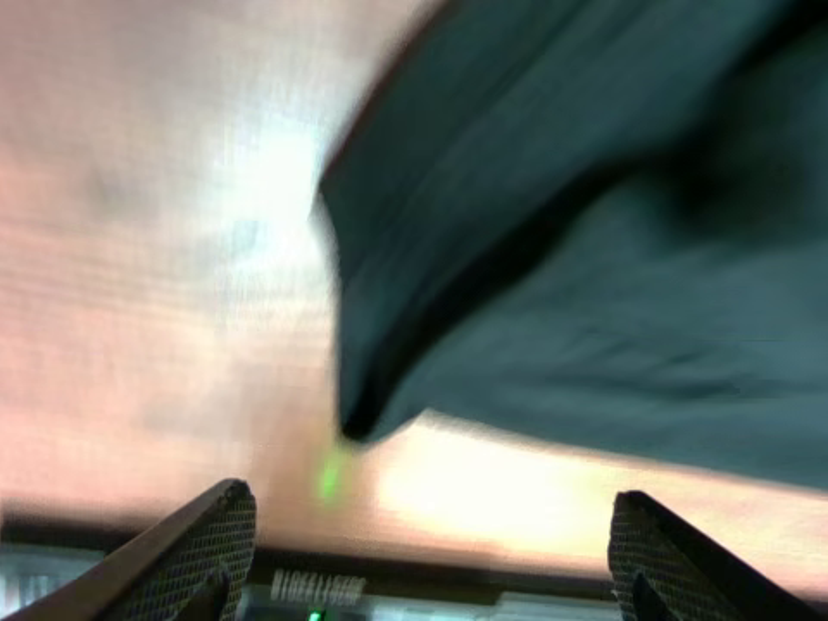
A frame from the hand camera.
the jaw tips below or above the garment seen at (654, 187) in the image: below
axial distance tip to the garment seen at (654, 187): 0.067 m
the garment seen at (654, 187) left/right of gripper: right
